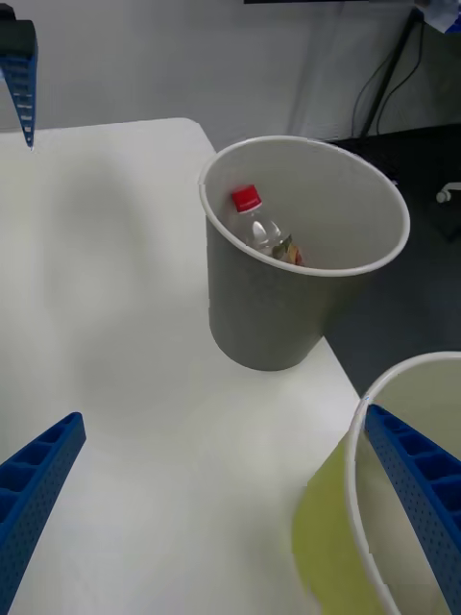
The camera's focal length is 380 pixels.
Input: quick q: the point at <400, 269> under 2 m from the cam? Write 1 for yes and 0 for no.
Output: 1
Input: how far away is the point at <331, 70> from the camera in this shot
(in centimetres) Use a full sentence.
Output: Measured from the camera, the point at <331, 70> is 189.9 cm away.
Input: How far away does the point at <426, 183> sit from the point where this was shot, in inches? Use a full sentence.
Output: The depth of the point at <426, 183> is 85.9 in.
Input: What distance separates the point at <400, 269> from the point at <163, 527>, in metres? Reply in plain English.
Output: Straight-line distance, the point at <400, 269> to the point at <163, 527>: 1.610 m.
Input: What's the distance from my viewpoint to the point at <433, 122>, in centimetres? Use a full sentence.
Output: The point at <433, 122> lies at roughly 247.2 cm from the camera.
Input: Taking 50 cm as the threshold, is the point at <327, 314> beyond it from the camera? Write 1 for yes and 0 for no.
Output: 0
